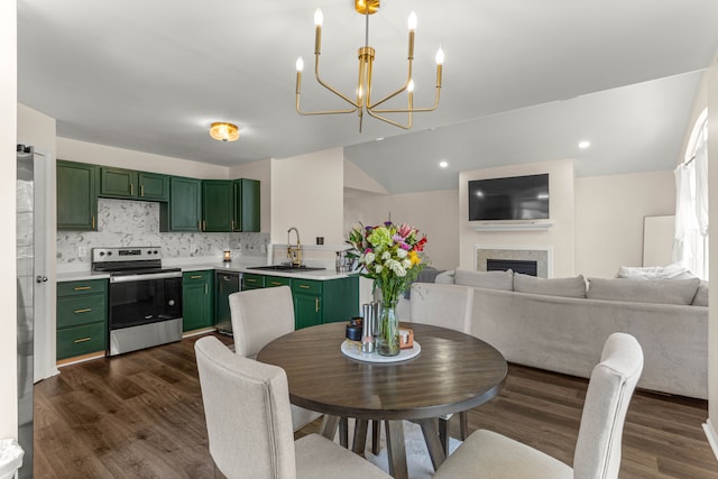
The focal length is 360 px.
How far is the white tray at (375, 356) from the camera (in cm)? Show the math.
Edges: (340, 350), (420, 352)
True size ≈ 34.7 cm
Size in pixels = √((420 − 340)² + (352 − 350)²) = 80 px
Depth = focal length × true size / size in pixels = 360 × 34.7 / 80 = 156.2 cm
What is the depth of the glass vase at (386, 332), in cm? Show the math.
Edges: (388, 301), (388, 356)
True size ≈ 24.0 cm
Size in pixels = 356 − 301 = 55 px
Depth = focal length × true size / size in pixels = 360 × 24.0 / 55 = 157.1 cm
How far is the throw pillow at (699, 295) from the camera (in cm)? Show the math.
Edges: (702, 280), (700, 306)
True size ≈ 19.2 cm
Size in pixels = √((702 − 700)² + (306 − 280)²) = 26 px
Depth = focal length × true size / size in pixels = 360 × 19.2 / 26 = 265.8 cm
